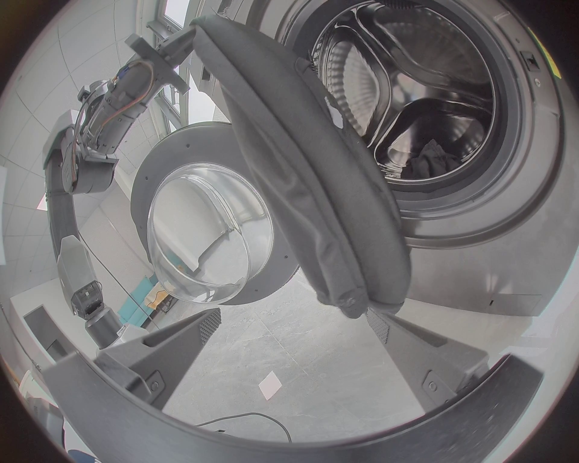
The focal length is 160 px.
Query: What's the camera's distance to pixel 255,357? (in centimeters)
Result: That's 50.8 cm.
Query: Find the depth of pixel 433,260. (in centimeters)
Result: I'd estimate 22.5 cm.
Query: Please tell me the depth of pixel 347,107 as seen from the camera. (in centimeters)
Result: It's about 37.9 cm away.
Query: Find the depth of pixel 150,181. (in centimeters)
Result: Around 25.7 cm.
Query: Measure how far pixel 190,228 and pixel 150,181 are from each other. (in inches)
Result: The distance is about 5.7 in.
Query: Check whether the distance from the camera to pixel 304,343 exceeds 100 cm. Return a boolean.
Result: False
